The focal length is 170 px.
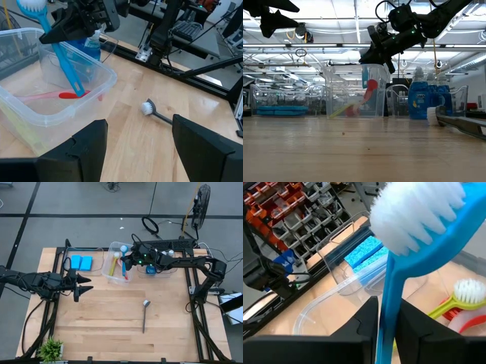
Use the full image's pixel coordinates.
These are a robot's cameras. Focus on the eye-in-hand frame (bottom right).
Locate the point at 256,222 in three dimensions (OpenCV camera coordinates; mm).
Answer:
(-1247, -587, 1931)

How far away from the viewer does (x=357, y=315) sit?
76 mm

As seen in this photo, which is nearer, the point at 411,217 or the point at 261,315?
the point at 411,217

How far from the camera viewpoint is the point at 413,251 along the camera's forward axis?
0.07 meters

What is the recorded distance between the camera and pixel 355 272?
1.285 feet

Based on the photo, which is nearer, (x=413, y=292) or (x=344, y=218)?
(x=413, y=292)

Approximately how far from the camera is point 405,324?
75 mm

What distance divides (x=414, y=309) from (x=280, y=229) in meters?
2.12

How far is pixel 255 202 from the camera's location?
1.72m

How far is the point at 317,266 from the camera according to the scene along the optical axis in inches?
21.38

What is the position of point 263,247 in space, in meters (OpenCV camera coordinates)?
(-1.408, -0.348, 2.327)

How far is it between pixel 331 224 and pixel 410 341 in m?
2.16

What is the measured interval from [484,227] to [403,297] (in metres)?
0.19

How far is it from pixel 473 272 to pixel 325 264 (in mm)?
370

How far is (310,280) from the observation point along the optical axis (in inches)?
20.24

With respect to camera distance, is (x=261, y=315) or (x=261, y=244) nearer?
(x=261, y=315)

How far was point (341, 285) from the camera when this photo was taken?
345mm
